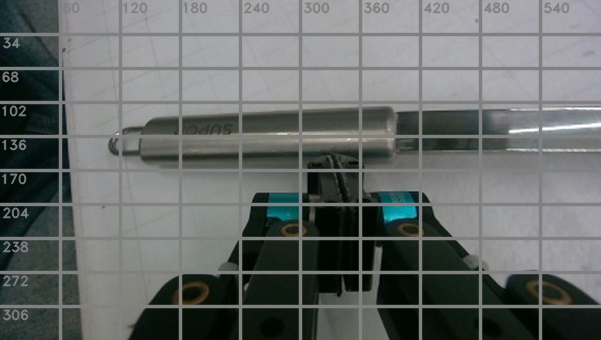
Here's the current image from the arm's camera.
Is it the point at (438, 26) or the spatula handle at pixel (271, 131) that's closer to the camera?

the spatula handle at pixel (271, 131)

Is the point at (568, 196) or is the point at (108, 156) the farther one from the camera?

the point at (108, 156)

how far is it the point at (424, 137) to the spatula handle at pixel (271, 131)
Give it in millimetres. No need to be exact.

56 mm

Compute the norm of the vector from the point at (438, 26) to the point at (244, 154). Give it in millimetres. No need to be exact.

106 mm

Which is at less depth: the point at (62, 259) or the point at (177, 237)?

the point at (177, 237)

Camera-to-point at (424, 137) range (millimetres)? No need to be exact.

111 mm

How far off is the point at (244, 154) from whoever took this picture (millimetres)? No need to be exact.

120 mm

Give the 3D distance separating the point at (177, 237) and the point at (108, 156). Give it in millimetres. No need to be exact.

55 mm

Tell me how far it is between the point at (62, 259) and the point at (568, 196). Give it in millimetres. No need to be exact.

261 mm

